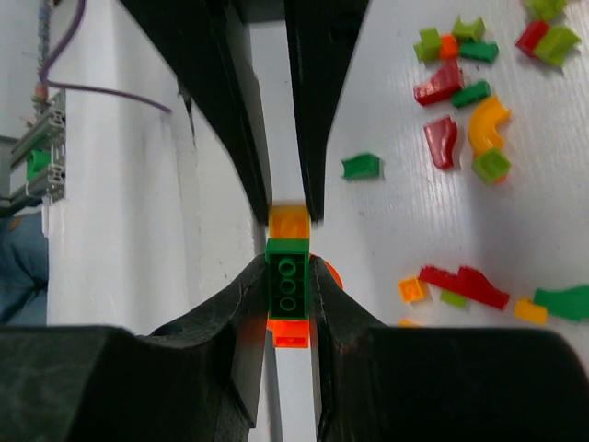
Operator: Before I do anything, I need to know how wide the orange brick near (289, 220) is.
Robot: 1.5 cm
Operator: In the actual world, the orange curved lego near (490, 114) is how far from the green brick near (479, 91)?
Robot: 1.9 cm
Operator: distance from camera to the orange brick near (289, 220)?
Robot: 13.8 cm
